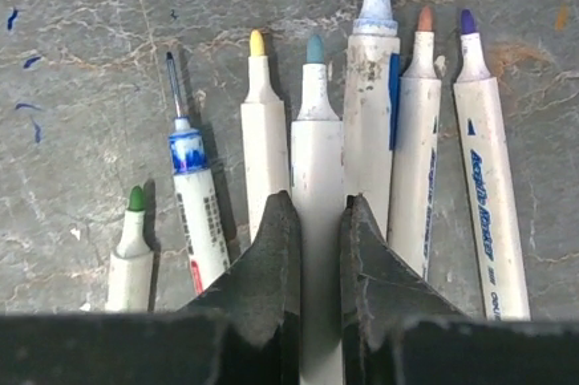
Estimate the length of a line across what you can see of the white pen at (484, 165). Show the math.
Real size ≈ 1.3 cm
Endpoints: (465, 168), (508, 162)
Size in pixels = √((508 - 465)² + (168 - 162)²) = 43 px
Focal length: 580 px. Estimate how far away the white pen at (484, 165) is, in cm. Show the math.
Depth = focal length × real size / size in pixels = 580 × 1.3 / 43 = 17.5 cm
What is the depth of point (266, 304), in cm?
8.0
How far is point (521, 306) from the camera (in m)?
0.173
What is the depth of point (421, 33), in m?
0.167
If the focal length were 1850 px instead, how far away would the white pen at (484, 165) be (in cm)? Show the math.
Depth = focal length × real size / size in pixels = 1850 × 1.3 / 43 = 55.9 cm
